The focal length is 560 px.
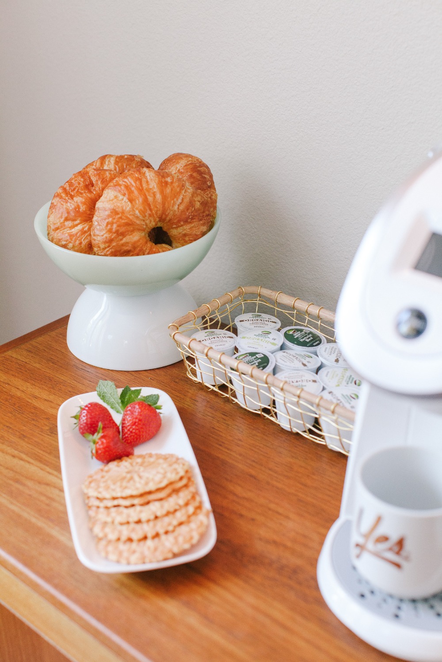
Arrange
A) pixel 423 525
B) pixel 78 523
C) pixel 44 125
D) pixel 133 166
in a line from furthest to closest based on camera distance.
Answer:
pixel 44 125 > pixel 133 166 > pixel 78 523 > pixel 423 525

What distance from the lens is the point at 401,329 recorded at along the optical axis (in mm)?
346

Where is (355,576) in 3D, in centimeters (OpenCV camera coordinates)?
(11, 20, 47)

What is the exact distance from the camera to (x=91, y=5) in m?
1.03

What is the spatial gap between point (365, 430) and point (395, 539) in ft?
0.27

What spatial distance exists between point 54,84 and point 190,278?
51cm

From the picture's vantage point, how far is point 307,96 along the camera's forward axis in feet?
2.62

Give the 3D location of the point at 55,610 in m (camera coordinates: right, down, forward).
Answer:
(-0.14, 0.24, 0.49)

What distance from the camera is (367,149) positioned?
0.77 metres

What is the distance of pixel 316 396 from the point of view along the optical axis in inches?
24.3

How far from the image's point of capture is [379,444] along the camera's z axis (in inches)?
18.0

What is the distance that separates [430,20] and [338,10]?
126mm

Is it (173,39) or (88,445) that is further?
(173,39)

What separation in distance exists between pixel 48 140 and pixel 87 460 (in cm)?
87

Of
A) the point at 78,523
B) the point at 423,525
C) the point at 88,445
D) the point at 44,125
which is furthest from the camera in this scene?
the point at 44,125

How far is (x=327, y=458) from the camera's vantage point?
0.66 m

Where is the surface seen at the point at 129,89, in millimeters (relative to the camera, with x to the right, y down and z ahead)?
(-166, -440, 1026)

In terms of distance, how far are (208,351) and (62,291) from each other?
2.67 ft

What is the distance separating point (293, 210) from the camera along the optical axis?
2.90 ft

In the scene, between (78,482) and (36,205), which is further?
(36,205)

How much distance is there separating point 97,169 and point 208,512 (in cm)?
51

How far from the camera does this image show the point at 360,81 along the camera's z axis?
742 mm

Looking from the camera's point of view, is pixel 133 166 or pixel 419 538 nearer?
pixel 419 538
